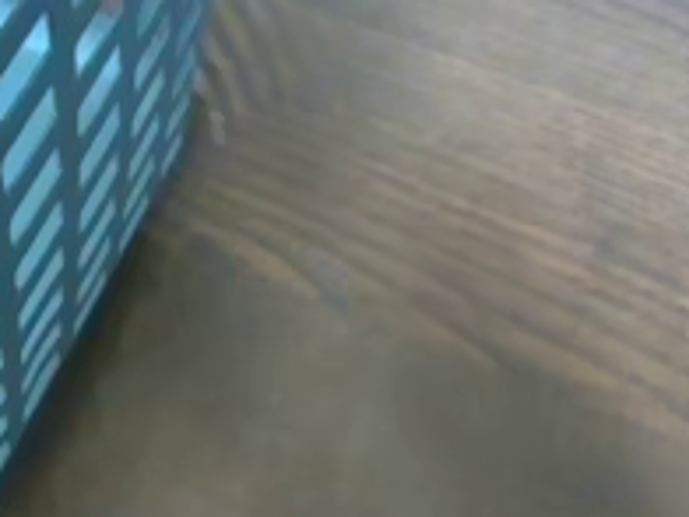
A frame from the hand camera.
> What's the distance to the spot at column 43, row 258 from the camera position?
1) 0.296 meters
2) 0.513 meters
1)
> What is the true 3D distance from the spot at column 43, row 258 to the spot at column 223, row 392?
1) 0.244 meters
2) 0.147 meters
2)
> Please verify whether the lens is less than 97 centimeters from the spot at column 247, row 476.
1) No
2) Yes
2)
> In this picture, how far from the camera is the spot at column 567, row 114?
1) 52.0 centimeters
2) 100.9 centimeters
1)
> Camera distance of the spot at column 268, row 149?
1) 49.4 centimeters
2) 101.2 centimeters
1)
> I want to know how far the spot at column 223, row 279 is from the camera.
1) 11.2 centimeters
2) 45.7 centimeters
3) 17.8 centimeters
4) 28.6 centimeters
2)
